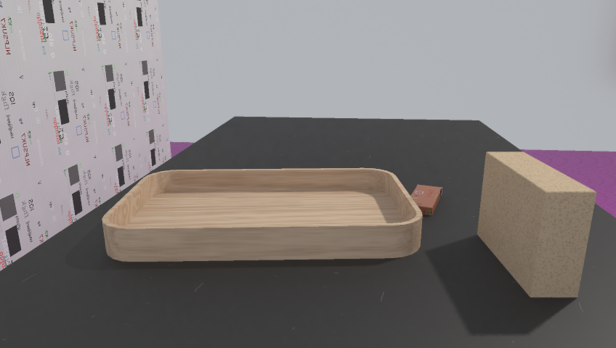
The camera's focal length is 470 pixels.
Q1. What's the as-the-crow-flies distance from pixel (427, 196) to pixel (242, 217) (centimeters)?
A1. 29.3

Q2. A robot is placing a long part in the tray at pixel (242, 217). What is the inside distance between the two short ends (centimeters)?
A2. 38.5

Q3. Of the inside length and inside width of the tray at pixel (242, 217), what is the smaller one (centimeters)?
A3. 23.6

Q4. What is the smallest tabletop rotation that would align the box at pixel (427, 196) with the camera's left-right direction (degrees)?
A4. 67

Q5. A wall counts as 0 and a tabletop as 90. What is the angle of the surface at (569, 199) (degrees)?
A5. 0

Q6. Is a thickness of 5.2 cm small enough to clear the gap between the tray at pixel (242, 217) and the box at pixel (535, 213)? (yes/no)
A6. Yes

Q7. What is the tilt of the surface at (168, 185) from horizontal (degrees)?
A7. 90

